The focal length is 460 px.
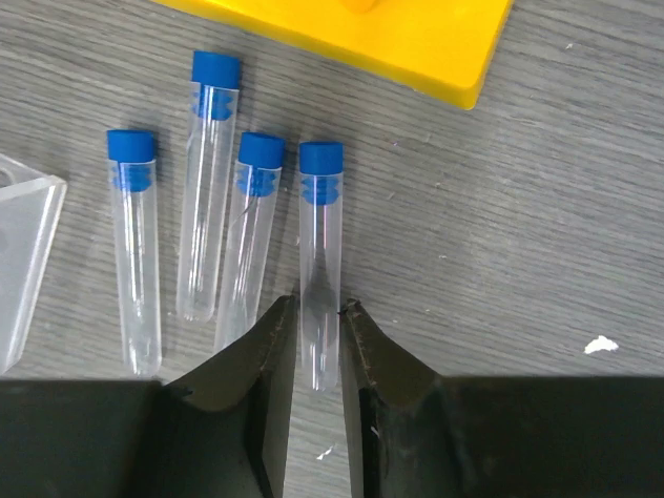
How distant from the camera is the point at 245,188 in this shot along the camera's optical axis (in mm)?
132

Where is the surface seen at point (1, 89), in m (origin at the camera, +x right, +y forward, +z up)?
(-0.101, 0.136, 0.048)

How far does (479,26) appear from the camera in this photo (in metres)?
0.112

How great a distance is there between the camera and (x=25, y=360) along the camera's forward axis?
0.547 feet

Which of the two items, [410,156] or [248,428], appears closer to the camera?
[248,428]

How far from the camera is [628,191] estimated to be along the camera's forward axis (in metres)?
0.137

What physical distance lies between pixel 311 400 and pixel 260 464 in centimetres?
9.9

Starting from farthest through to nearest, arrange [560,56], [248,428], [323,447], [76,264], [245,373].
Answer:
[323,447] > [76,264] > [560,56] > [245,373] > [248,428]

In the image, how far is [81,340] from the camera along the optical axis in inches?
6.41

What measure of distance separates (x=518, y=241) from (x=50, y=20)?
154mm

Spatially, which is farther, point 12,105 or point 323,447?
point 323,447

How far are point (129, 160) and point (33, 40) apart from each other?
46mm

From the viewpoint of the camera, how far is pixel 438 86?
0.121 m

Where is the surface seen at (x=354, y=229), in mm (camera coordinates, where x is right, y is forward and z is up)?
(7, 145, 6)

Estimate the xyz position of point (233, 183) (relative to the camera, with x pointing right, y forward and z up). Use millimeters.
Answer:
(-30, 136, 20)

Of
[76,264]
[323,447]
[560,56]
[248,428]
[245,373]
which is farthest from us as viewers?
[323,447]

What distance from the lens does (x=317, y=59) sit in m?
0.129

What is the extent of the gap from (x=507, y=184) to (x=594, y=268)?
1.59 inches

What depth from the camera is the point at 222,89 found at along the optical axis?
0.408 feet

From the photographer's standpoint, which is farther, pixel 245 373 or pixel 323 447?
pixel 323 447

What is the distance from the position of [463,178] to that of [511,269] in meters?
0.034

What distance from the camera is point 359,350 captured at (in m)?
0.097

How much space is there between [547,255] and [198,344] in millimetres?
121
